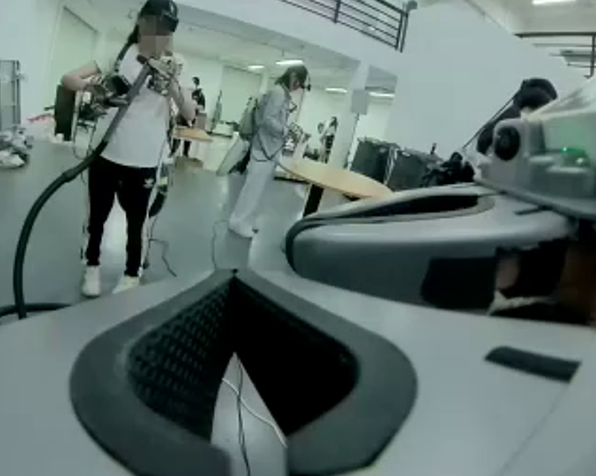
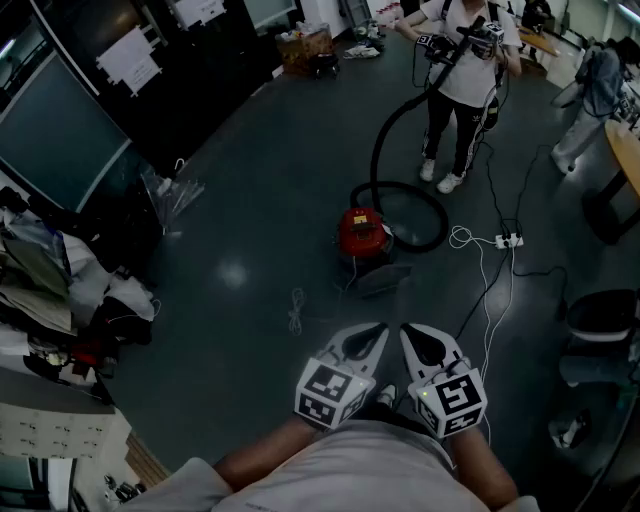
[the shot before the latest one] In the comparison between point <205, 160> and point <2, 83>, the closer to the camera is point <2, 83>.
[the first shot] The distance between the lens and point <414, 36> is 4.47 m.
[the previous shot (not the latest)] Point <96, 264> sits 1.36 m from the camera.
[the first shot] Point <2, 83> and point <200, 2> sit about 2.85 m from each other.
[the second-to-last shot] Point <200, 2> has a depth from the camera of 2.80 m.
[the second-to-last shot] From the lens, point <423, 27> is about 4.30 m away.
